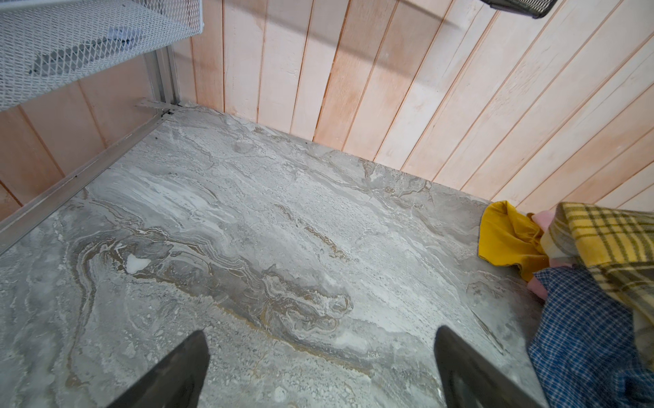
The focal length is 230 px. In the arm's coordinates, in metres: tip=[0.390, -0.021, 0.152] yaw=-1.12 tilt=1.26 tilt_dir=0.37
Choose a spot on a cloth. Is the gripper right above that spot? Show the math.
Cloth: at (591, 370)
Where the gripper would land: (276, 396)
Error right in the image ≈ 0.321 m
Error up in the image ≈ 0.023 m
Image right, in the arm's axes = (cos(yaw), sin(yaw)) = (cos(-1.12), sin(-1.12)) = (0.436, -0.900)
Image up, in the arm's axes = (-sin(yaw), cos(yaw)) = (0.900, 0.436)
Move = error right × image right + error up × image up = 0.321 × (0.436, -0.900) + 0.023 × (0.900, 0.436) = (0.161, -0.279) m
Target = tip + move = (0.390, -0.021) + (0.161, -0.279) = (0.551, -0.300) m
Length of the move = √(0.161² + (-0.279)²) = 0.322 m
Lined up (within 0.02 m)? 0.322 ≥ 0.02, so no
